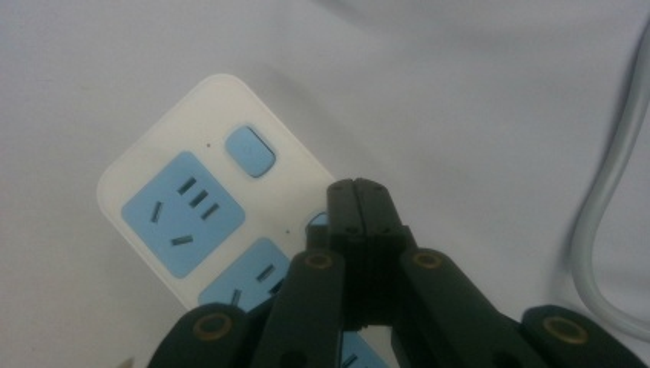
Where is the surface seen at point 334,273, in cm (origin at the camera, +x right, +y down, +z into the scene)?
(0.2, 1.8, 6.7)

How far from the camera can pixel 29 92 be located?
6.02 inches

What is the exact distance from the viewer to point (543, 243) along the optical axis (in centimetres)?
14.5

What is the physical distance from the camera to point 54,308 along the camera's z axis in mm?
148

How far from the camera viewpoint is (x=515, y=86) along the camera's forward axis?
148 millimetres

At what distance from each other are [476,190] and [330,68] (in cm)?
8.5

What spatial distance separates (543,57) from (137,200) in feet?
0.589

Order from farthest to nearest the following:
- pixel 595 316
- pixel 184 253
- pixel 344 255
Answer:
1. pixel 595 316
2. pixel 184 253
3. pixel 344 255

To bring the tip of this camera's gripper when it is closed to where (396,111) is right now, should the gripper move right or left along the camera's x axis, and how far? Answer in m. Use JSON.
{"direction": "right", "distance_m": 0.023}

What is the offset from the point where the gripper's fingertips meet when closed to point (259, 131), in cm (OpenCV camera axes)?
(-3.2, -2.5, 0.7)

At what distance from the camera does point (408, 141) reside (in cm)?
14.8

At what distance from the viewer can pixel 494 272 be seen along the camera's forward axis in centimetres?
14.5

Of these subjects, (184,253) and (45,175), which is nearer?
(184,253)

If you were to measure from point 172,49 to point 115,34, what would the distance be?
0.092ft

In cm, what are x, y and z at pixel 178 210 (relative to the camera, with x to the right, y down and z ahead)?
(-5.2, 1.0, 11.9)

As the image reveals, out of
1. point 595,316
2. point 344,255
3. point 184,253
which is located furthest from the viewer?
point 595,316

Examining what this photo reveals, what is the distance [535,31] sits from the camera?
0.149 meters

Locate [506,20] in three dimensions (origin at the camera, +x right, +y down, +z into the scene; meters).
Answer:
(0.082, -0.074, 0.150)

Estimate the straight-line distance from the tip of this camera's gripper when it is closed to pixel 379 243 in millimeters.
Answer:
37

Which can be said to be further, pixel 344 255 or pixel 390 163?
pixel 390 163

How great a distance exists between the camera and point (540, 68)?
14.8cm

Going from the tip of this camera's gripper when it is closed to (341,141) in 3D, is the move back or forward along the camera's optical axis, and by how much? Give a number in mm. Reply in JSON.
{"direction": "forward", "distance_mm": 37}

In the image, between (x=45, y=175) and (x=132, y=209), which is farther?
(x=45, y=175)

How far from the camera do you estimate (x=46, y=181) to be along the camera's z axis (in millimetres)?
151

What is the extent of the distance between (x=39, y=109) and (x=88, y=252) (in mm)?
70

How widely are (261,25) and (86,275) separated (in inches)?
5.43

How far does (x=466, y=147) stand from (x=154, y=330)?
0.527ft
